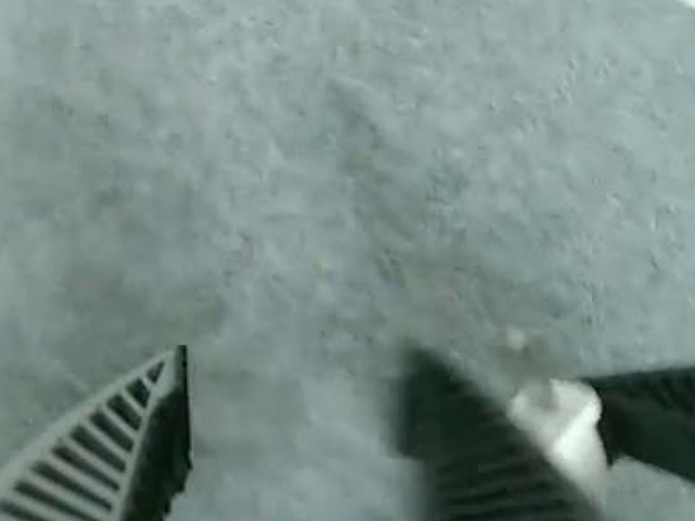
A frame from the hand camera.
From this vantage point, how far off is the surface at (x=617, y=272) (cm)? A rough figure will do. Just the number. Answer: 31
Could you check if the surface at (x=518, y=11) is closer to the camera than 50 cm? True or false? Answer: True.
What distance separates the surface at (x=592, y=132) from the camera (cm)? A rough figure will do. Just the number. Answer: 31
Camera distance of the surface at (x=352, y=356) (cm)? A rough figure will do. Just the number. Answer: 24
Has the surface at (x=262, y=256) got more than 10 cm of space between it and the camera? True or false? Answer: True.
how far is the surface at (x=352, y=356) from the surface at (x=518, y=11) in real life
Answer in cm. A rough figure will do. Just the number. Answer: 14
